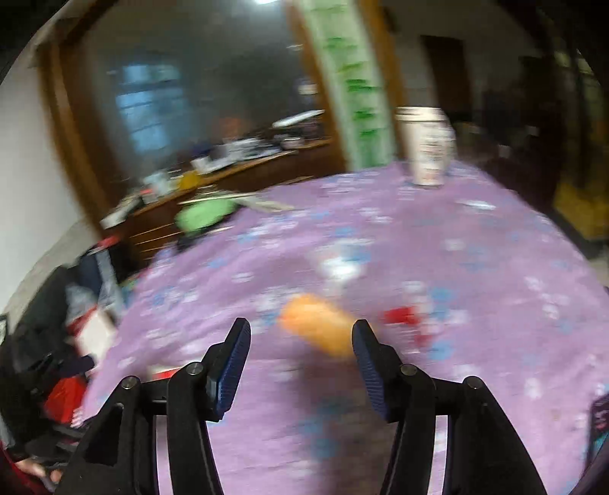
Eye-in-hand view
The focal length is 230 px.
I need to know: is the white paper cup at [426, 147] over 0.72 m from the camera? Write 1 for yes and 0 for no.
0

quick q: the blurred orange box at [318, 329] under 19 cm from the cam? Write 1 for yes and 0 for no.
0

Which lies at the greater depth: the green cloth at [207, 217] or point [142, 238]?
Point [142, 238] sits farther back.

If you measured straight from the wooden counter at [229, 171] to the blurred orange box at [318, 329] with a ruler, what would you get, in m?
Roughly 0.704 m.

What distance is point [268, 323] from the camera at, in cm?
Close to 29.4 cm.

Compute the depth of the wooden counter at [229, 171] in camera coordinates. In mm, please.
Approximately 758 mm.

